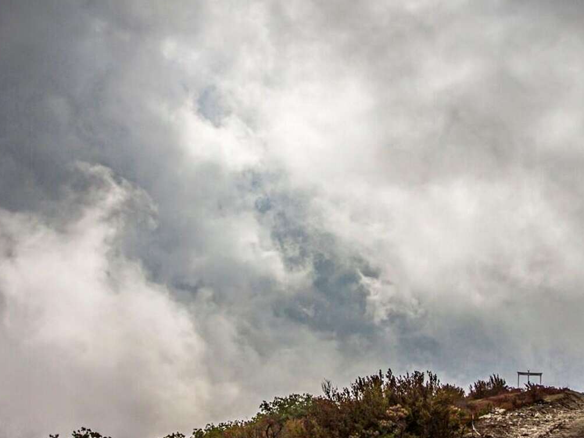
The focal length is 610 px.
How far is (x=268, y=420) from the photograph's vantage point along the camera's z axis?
17.3 metres

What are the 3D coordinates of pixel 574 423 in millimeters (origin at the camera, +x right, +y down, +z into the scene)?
(9131, 6670, 18945)

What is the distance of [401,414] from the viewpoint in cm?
1344

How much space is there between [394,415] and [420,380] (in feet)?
7.88

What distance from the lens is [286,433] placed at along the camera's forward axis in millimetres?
15150

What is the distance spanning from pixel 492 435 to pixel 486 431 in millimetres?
694

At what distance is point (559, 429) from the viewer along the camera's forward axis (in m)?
17.1

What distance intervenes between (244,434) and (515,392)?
56.0 ft

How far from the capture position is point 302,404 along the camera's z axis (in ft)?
65.4

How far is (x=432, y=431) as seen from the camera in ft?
45.0

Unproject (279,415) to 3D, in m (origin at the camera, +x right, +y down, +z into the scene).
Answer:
(-0.39, 6.37, 19.22)

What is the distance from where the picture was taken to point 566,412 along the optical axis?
23075 mm

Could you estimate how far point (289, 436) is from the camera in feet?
47.9

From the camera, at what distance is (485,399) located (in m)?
24.5

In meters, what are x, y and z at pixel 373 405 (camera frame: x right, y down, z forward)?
(1.91, 4.39, 13.85)
